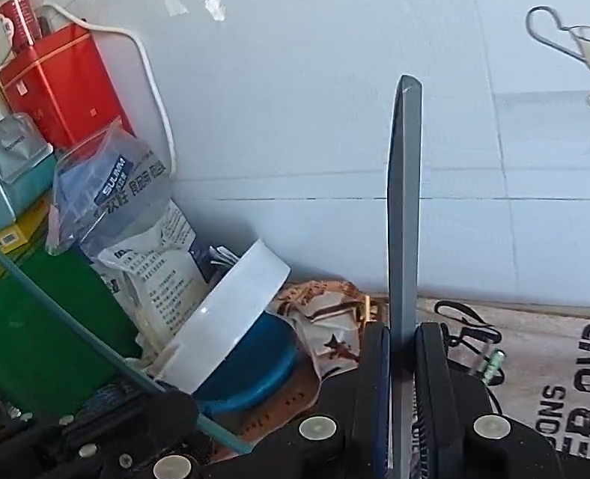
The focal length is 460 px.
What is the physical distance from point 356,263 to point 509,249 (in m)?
0.167

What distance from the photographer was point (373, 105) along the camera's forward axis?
1.176ft

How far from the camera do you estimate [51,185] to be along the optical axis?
1.617 feet

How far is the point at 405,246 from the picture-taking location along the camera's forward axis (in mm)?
109

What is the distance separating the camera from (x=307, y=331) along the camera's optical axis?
45.4 cm

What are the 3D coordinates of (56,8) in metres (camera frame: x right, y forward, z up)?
(-0.309, 0.464, 0.270)

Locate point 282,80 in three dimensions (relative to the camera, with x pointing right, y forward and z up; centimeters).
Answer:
(-1.4, 38.8, 13.7)

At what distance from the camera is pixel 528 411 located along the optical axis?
363mm

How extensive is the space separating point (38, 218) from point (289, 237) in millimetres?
306

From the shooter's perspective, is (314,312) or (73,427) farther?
(314,312)

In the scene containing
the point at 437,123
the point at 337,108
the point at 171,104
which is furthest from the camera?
the point at 171,104

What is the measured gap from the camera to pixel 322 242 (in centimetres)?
49.8

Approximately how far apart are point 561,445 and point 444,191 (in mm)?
250

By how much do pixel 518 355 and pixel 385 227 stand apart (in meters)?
0.188

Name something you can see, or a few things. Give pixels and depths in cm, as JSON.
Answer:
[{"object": "flat dark grey utensil", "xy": [405, 209], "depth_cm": 10.6}]

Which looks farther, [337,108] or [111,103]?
[111,103]

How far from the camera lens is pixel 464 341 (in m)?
0.453

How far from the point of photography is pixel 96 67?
48.8 centimetres
